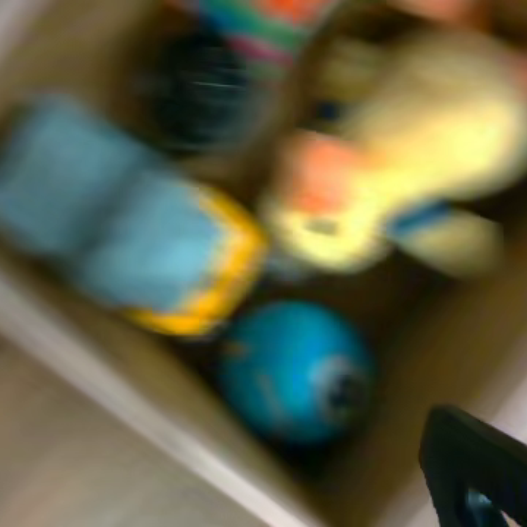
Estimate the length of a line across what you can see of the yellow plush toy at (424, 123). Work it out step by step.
Actual size: about 10.4 cm
Opposite edges: (366, 265), (462, 33)
Size in the image = sqrt((462 - 366)^2 + (265 - 33)^2) = 251 px
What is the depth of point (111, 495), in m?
0.233
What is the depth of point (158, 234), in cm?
15.9
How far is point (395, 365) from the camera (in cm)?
21.8
